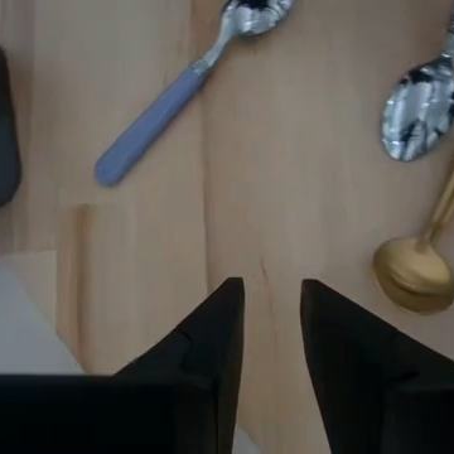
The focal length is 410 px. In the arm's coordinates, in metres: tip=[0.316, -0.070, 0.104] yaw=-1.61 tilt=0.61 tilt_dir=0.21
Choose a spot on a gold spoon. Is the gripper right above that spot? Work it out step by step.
Gold spoon: pixel (416, 278)
Going straight down, the gripper lands at: (298, 316)
Offset right in the picture: about 0.055 m
Offset up in the picture: about 0.016 m
Picture right, in the arm's axes = (cos(yaw), sin(yaw)) = (cos(-1.61), sin(-1.61)) = (-0.039, -0.999)
Picture up, in the arm's axes = (-sin(yaw), cos(yaw)) = (0.999, -0.039)
Move = offset right * picture right + offset up * picture up = 0.055 * (-0.039, -0.999) + 0.016 * (0.999, -0.039) = (0.014, -0.056) m
Goal = tip + move = (0.316, -0.070) + (0.014, -0.056) = (0.330, -0.126) m
Length of the move = sqrt(0.014^2 + (-0.056)^2) = 0.058 m
Lined up (within 0.02 m)? 0.058 >= 0.02, so no
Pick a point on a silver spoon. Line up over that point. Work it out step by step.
Silver spoon: pixel (421, 107)
Going straight down, the gripper lands at: (298, 316)
Offset right in the picture: about 0.069 m
Offset up in the picture: about 0.106 m
Picture right, in the arm's axes = (cos(yaw), sin(yaw)) = (cos(-1.61), sin(-1.61)) = (-0.039, -0.999)
Picture up, in the arm's axes = (-sin(yaw), cos(yaw)) = (0.999, -0.039)
Move = offset right * picture right + offset up * picture up = 0.069 * (-0.039, -0.999) + 0.106 * (0.999, -0.039) = (0.103, -0.073) m
Goal = tip + move = (0.316, -0.070) + (0.103, -0.073) = (0.419, -0.143) m
Length of the move = sqrt(0.103^2 + (-0.073)^2) = 0.126 m
Lined up before the move (within 0.02 m)? 0.126 >= 0.02, so no
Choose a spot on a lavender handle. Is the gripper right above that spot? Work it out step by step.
Lavender handle: pixel (125, 153)
Going straight down, the gripper lands at: (298, 316)
Offset right in the picture: about -0.097 m
Offset up in the picture: about 0.095 m
Picture right, in the arm's axes = (cos(yaw), sin(yaw)) = (cos(-1.61), sin(-1.61)) = (-0.039, -0.999)
Picture up, in the arm's axes = (-sin(yaw), cos(yaw)) = (0.999, -0.039)
Move = offset right * picture right + offset up * picture up = -0.097 * (-0.039, -0.999) + 0.095 * (0.999, -0.039) = (0.099, 0.093) m
Goal = tip + move = (0.316, -0.070) + (0.099, 0.093) = (0.415, 0.023) m
Length of the move = sqrt(0.099^2 + 0.093^2) = 0.136 m
Lined up (within 0.02 m)? 0.136 >= 0.02, so no
